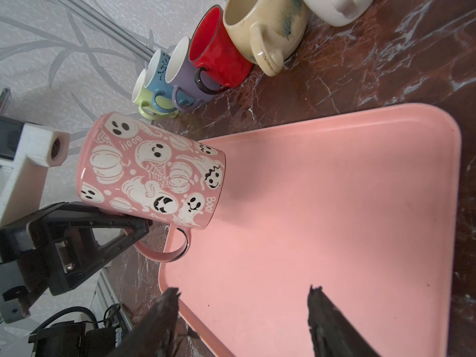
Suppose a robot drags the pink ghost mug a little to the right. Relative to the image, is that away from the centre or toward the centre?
Toward the centre.

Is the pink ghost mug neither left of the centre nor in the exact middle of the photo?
No.

